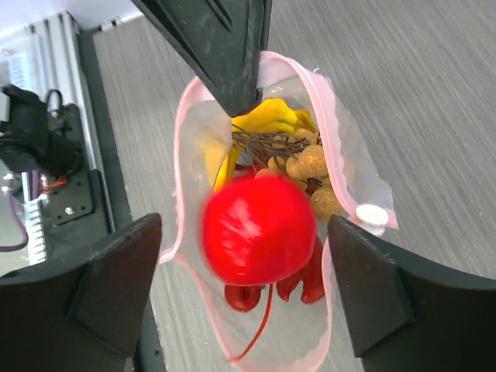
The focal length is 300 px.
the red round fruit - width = 8 cm
